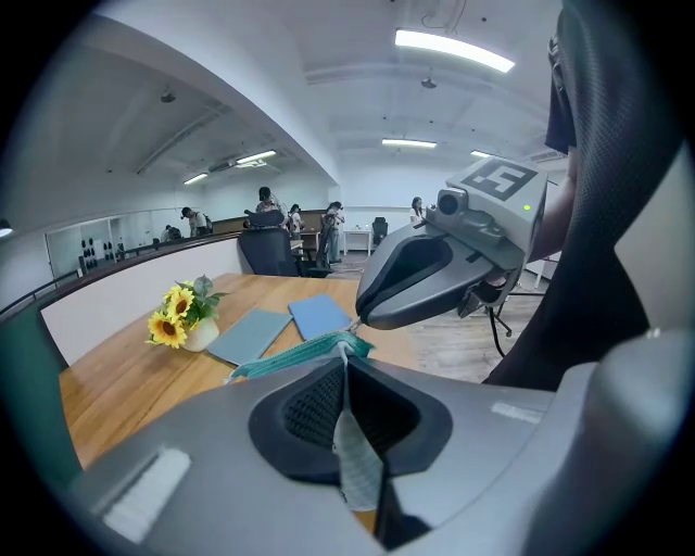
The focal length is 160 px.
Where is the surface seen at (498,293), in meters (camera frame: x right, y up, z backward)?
(0.133, -0.015, -0.113)

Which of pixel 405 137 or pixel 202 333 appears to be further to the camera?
pixel 405 137

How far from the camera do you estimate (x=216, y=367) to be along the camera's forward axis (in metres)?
0.287

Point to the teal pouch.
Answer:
[288,359]

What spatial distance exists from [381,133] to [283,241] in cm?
354.8

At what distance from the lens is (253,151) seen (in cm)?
342.4

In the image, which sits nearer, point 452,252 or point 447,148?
point 452,252

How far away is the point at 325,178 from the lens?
366.2 centimetres

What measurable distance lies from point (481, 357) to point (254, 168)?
6.371m

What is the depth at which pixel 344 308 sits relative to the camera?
0.565 meters

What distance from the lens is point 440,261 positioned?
11.8cm

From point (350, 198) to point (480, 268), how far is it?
4.690 metres

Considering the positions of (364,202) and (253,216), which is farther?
(364,202)

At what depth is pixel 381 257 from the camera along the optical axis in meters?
0.140

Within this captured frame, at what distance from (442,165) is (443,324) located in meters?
4.307

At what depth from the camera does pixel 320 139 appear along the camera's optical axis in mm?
2504

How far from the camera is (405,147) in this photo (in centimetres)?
336.9

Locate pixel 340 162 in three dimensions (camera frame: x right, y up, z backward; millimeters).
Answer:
(-183, 3123, -3946)
